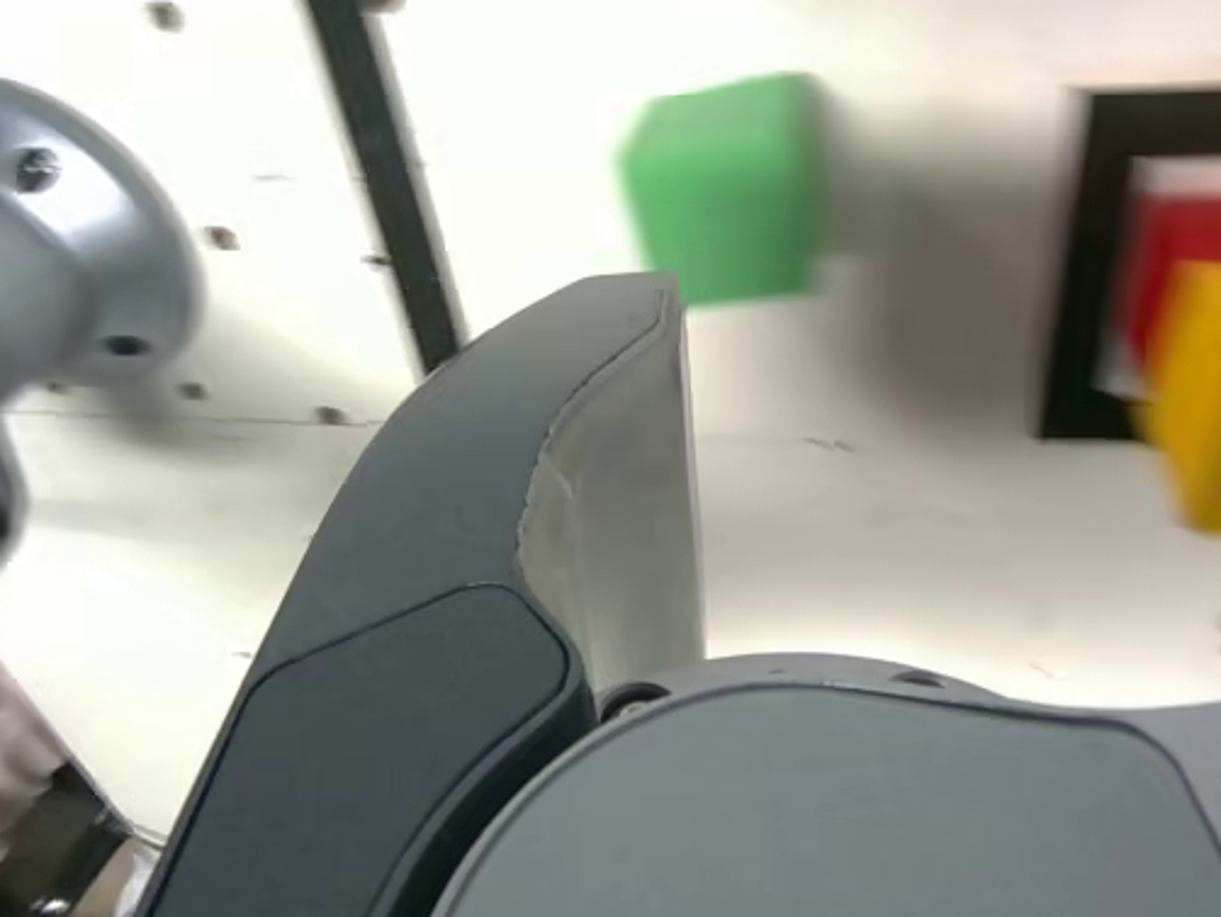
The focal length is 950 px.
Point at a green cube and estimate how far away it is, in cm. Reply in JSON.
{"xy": [718, 161], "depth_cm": 20.3}
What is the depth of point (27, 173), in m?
0.265
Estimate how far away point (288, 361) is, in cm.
31.4
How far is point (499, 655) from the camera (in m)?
0.069
